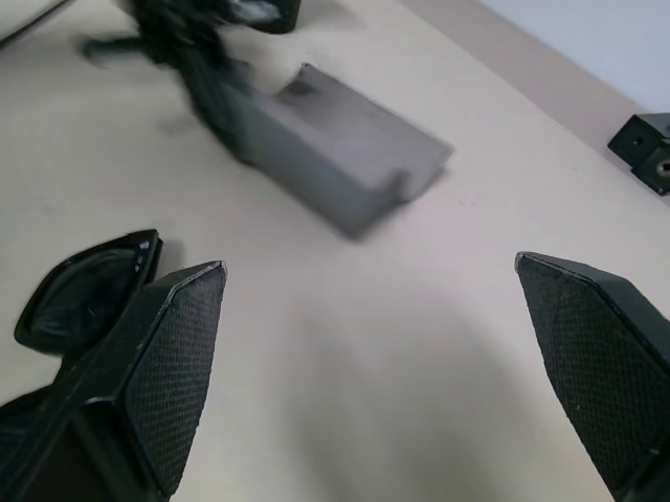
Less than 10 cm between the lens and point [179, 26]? No
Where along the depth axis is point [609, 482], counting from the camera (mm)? 67 mm from the camera.
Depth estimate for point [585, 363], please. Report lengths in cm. Point [585, 363] sits about 7.4 cm away.
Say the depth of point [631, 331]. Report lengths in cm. Point [631, 331] sits about 6.4 cm away.
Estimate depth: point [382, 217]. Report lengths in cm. Somewhere near 27.2 cm.
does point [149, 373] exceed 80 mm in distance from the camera No
